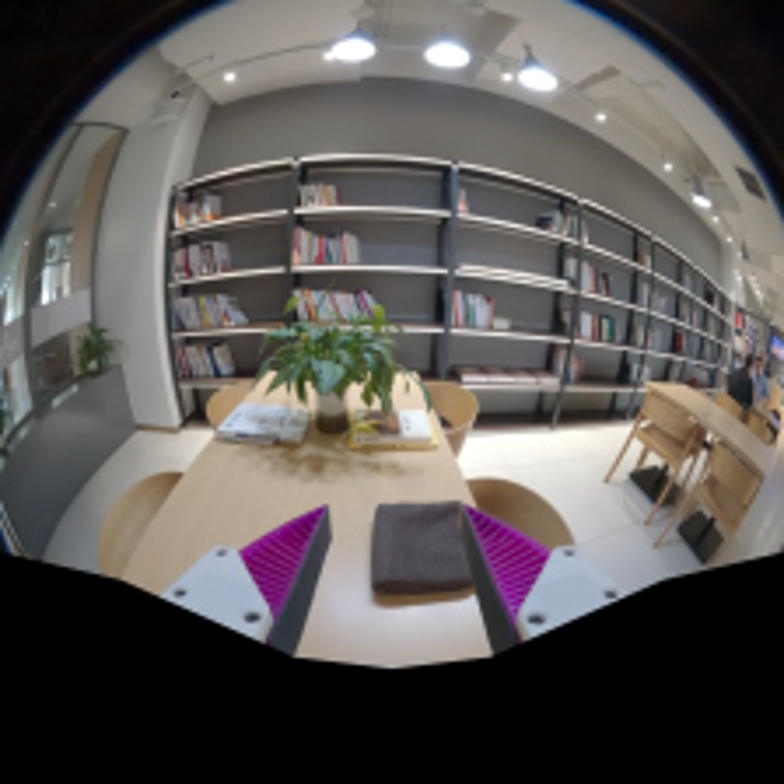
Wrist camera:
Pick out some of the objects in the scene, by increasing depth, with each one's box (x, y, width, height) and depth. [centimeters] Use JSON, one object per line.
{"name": "dark brown folded towel", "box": [371, 500, 101, 95], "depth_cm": 44.3}
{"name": "wooden table", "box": [122, 416, 368, 249], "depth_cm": 57.0}
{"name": "wooden chair", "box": [469, 480, 105, 70], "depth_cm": 68.2}
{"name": "green potted plant", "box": [256, 304, 174, 130], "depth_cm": 72.6}
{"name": "book", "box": [217, 402, 95, 42], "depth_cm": 81.5}
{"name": "yellow book", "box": [350, 410, 88, 42], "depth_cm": 81.8}
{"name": "wooden chair", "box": [206, 382, 50, 45], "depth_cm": 109.6}
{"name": "wooden chair", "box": [424, 382, 56, 73], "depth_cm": 132.4}
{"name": "black metal bookshelf", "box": [164, 154, 568, 273], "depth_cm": 192.1}

